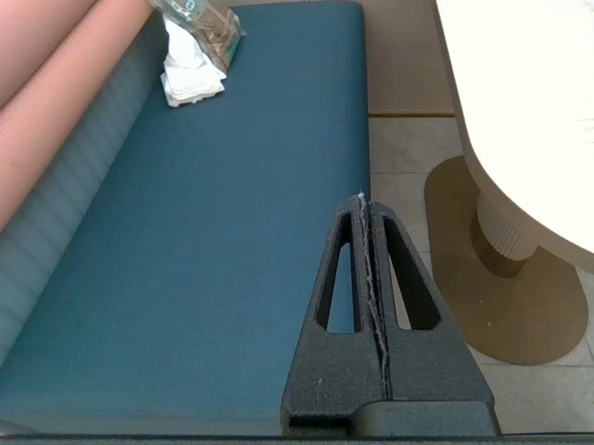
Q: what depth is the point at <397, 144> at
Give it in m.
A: 1.576m.
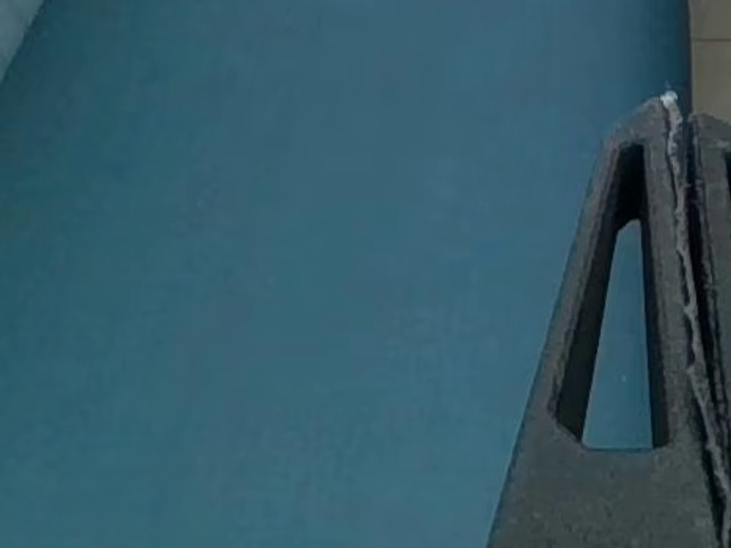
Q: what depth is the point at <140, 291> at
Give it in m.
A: 0.712m.
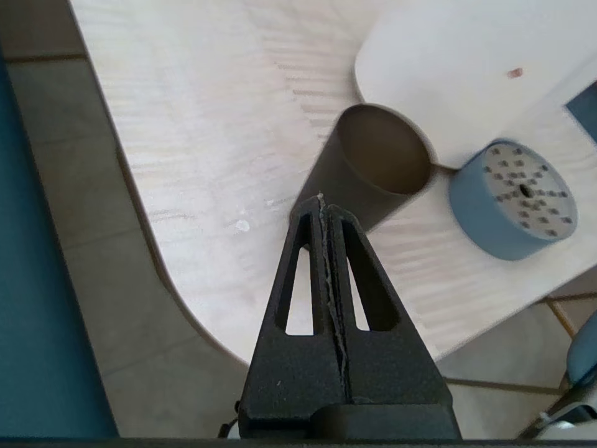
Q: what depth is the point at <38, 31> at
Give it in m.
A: 1.240m.
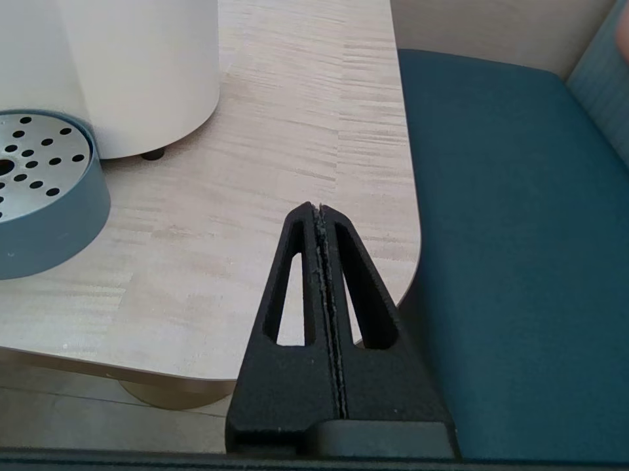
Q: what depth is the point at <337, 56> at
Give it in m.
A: 0.521m.
